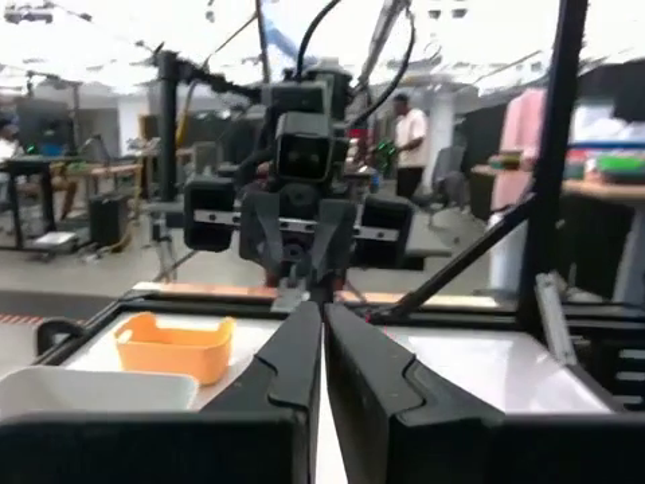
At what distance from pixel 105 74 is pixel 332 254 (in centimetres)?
558.6

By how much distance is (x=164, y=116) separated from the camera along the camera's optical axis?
43.97 inches

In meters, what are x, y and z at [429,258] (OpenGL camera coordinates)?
(0.253, -0.041, -1.075)

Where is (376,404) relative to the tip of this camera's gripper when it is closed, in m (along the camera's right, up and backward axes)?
(0.008, -0.004, 0.044)

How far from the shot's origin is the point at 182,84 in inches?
44.22

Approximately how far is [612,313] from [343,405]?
908mm

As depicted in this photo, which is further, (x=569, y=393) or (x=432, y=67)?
(x=432, y=67)

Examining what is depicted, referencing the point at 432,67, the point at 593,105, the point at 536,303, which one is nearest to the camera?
the point at 536,303

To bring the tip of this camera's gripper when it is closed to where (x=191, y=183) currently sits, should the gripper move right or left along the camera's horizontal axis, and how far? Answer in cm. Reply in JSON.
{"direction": "left", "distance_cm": 10.5}

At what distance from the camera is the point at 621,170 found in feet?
6.763

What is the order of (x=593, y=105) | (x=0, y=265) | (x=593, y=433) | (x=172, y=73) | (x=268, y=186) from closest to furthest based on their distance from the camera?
(x=593, y=433), (x=268, y=186), (x=172, y=73), (x=593, y=105), (x=0, y=265)

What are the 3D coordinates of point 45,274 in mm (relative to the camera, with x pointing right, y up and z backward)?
(-2335, -277, -3444)

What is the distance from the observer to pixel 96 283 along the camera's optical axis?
130.88 inches

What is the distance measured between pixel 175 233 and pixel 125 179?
4.372 meters

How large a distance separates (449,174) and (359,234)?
15.791ft

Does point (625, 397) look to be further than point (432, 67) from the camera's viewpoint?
No

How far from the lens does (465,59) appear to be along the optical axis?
5.045 m

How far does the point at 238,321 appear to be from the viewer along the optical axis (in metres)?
0.749

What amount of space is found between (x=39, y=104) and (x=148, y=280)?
6.363 ft

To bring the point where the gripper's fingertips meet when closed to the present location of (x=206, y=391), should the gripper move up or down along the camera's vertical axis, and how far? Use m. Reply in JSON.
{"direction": "down", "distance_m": 0.169}

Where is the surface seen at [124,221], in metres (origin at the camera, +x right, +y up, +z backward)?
(-2.061, 0.216, -4.347)

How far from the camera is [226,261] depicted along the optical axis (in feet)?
12.476

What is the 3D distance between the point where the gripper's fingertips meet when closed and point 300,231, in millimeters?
244

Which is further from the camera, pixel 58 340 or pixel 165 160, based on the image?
pixel 165 160

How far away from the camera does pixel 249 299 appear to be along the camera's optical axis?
826mm

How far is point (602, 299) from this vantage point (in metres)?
3.040

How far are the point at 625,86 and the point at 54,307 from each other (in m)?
4.073
